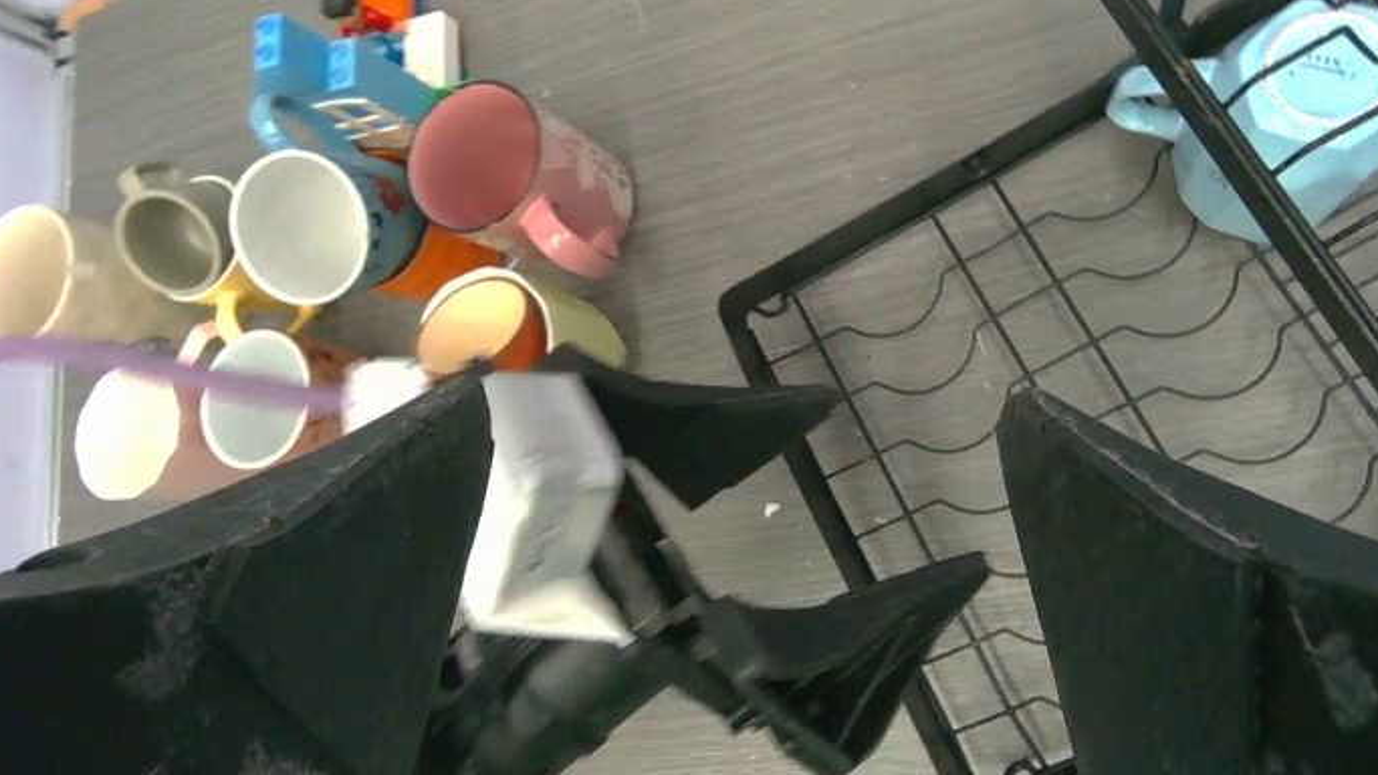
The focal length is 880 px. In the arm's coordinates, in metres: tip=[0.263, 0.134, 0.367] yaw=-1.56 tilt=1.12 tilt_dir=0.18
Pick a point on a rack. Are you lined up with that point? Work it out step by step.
Rack: at (1070, 279)
Where the gripper would land, going straight down: (965, 468)
Error right in the image ≈ 0.061 m
Error up in the image ≈ 0.097 m
Image right, in the arm's axes = (cos(yaw), sin(yaw)) = (cos(-1.56), sin(-1.56)) = (0.011, -1.000)
Image up, in the arm's axes = (-sin(yaw), cos(yaw)) = (1.000, 0.011)
Move = error right × image right + error up × image up = 0.061 × (0.011, -1.000) + 0.097 × (1.000, 0.011) = (0.098, -0.060) m
Target = tip + move = (0.263, 0.134) + (0.098, -0.060) = (0.361, 0.074) m
Distance to move = √(0.098² + (-0.060)²) = 0.115 m
Lined up (within 0.02 m)? 0.115 ≥ 0.02, so no
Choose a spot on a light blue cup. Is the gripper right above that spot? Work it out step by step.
Light blue cup: at (1332, 87)
Where the gripper would land, going straight down: (965, 468)
Error right in the image ≈ 0.158 m
Error up in the image ≈ 0.134 m
Image right, in the arm's axes = (cos(yaw), sin(yaw)) = (cos(-1.56), sin(-1.56)) = (0.011, -1.000)
Image up, in the arm's axes = (-sin(yaw), cos(yaw)) = (1.000, 0.011)
Move = error right × image right + error up × image up = 0.158 × (0.011, -1.000) + 0.134 × (1.000, 0.011) = (0.136, -0.157) m
Target = tip + move = (0.263, 0.134) + (0.136, -0.157) = (0.399, -0.023) m
Distance to move = √(0.136² + (-0.157)²) = 0.208 m
Lined up (within 0.02 m)? 0.208 ≥ 0.02, so no
